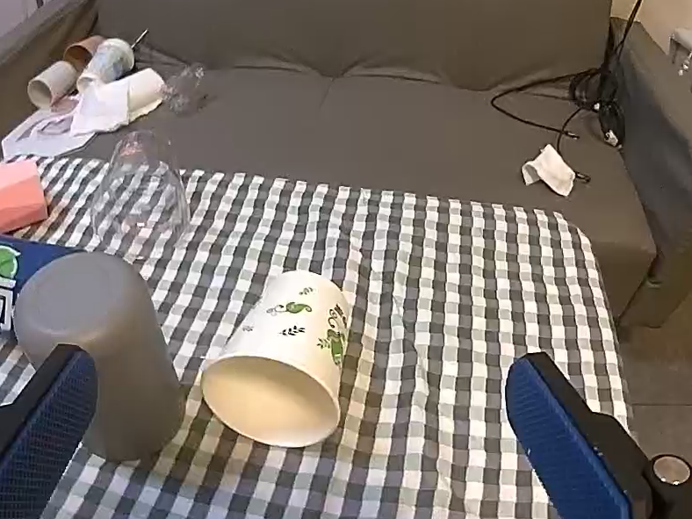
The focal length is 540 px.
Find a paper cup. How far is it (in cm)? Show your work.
Pixel: (271, 386)
Edges: (266, 443), (282, 274)
Size in the image = sqrt((282 - 266)^2 + (443 - 274)^2) = 170 px
Actual size ≈ 9.6 cm
Distance = focal length * actual size / size in the image = 540 * 9.6 / 170 = 30.5 cm
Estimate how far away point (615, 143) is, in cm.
89.0
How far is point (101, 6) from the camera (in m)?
1.19
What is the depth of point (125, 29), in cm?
119.8
